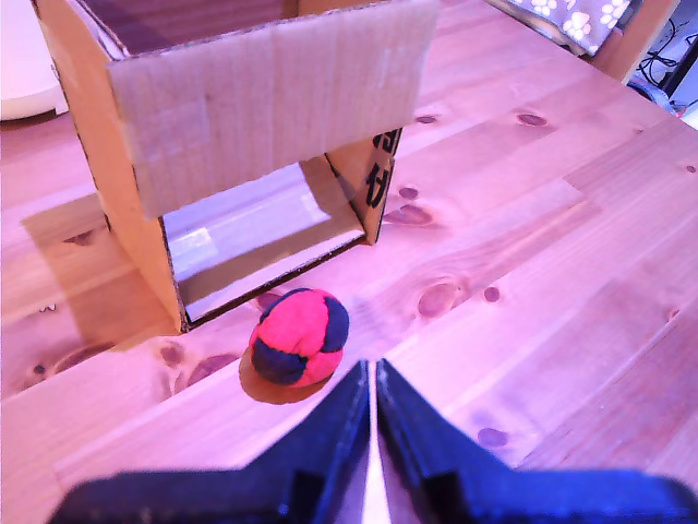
**Question:** How broad is the footbag?
A. 4 inches
B. 2 inches
C. 5 inches
D. 3 inches
**Answer:** B

**Question:** Between the dice tower and the footbag, what's closest to the camera?
A. the footbag
B. the dice tower
**Answer:** B

**Question:** What distance is there between the footbag near [300, 335] and the dice tower near [273, 98]?
A. 3 inches
B. 5 inches
**Answer:** B

